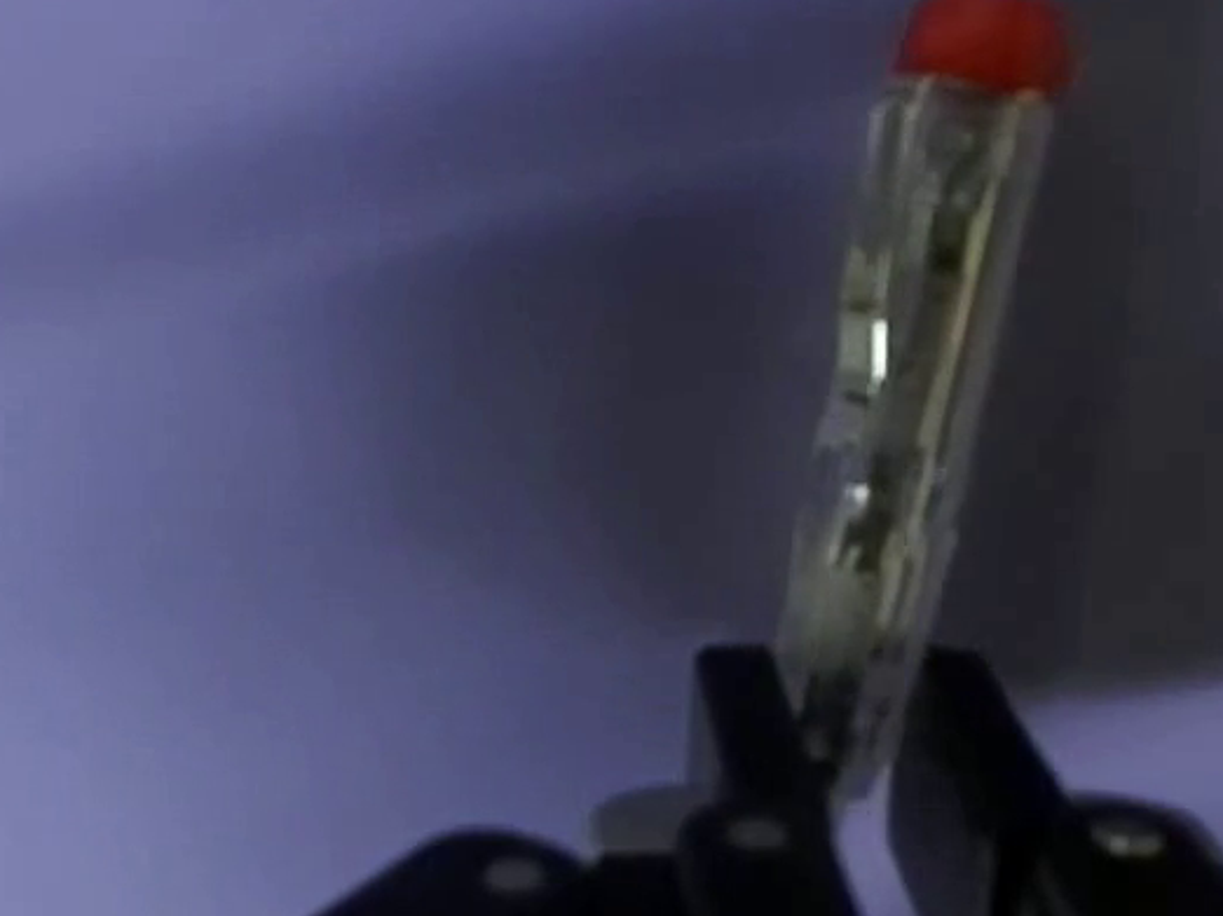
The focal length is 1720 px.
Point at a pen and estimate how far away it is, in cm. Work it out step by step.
Location: (914, 352)
Opposite edges: (831, 375), (984, 411)
Span in pixels = sqrt((984 - 831)**2 + (411 - 375)**2) = 157 px
Real span ~ 1.5 cm
Depth = focal length * real span / span in pixels = 1720 * 1.5 / 157 = 16.4 cm
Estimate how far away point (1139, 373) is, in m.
0.178
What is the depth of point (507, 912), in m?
0.115
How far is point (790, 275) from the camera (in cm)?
17.5
